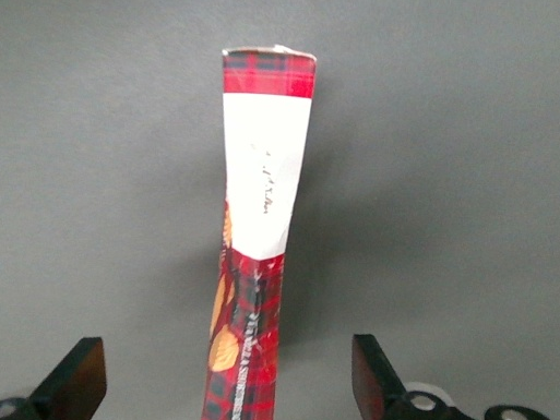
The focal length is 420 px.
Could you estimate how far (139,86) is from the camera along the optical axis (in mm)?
285

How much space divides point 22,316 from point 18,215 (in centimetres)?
8.6

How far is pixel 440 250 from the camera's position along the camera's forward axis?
0.32 metres

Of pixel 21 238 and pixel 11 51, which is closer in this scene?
pixel 11 51

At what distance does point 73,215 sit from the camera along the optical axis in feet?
1.01

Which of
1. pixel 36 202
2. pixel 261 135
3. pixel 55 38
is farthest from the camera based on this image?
pixel 36 202

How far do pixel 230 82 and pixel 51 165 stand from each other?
18.0cm

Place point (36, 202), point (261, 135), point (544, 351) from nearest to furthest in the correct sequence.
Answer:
point (261, 135), point (36, 202), point (544, 351)

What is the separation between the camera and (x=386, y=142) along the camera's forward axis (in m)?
0.30

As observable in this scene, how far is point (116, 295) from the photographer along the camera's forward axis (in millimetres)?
326

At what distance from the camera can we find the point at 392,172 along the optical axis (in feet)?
1.00

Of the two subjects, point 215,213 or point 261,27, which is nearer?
point 261,27

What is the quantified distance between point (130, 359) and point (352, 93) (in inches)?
10.62

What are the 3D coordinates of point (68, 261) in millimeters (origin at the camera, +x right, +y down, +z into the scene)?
(-163, 40, 318)

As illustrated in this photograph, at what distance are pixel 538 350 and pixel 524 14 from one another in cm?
24.9

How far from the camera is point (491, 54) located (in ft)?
0.94

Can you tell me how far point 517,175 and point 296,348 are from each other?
8.21 inches

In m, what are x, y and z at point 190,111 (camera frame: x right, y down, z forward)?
(-0.062, -0.068, 0.291)

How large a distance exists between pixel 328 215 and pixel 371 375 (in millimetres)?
194

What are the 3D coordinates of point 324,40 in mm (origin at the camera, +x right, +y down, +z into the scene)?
(29, -112, 281)

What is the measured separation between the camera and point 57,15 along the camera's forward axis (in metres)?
0.27

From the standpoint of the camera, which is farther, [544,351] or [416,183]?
[544,351]

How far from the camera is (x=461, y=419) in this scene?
0.11m
